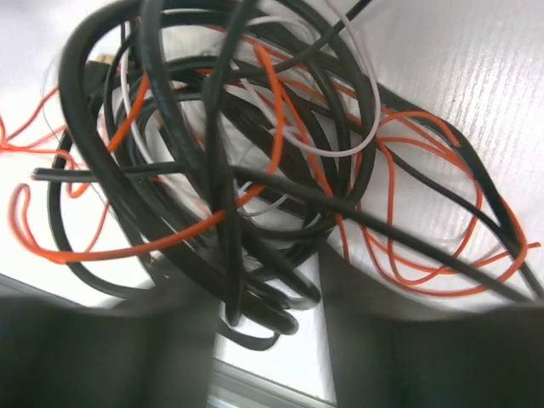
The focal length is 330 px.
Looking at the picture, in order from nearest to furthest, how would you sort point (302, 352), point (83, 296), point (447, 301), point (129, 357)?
point (129, 357) < point (447, 301) < point (302, 352) < point (83, 296)

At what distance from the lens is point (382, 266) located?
168mm

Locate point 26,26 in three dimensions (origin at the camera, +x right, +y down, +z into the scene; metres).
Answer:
(-0.145, -0.107, 0.193)

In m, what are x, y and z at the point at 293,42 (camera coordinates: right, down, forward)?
(0.009, -0.069, 0.137)

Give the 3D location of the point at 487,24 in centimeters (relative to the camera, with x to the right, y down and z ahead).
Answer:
(8.0, -6.9, 12.3)

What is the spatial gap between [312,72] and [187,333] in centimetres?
11.0

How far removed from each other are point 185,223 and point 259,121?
0.07 m

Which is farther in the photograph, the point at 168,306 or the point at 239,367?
the point at 239,367

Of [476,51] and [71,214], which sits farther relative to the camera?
[71,214]

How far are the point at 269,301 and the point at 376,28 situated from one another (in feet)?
0.39

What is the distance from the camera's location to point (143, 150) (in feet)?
0.56

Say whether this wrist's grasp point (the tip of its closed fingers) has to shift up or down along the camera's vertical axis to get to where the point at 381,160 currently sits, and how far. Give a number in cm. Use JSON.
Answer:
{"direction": "up", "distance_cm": 4.0}

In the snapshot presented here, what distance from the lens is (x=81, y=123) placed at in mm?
78

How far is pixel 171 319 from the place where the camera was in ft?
0.24

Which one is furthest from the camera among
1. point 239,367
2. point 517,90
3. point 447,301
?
point 239,367

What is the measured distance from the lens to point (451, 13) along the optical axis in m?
0.12

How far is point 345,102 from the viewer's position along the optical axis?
0.465 ft

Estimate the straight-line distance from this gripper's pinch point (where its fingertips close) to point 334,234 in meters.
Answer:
0.04

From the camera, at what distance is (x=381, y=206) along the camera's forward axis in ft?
0.52

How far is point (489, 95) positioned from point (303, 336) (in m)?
0.16

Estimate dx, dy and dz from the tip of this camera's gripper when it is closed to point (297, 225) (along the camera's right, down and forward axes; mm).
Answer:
(14, -9, 21)

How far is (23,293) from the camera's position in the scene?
29.4 cm

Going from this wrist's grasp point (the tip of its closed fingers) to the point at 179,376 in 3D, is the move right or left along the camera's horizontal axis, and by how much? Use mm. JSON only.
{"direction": "left", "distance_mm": 21}

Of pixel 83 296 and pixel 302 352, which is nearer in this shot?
pixel 302 352

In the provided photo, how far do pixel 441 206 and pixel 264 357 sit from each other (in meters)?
0.15

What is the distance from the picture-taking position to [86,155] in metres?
0.08

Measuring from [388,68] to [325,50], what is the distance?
0.03m
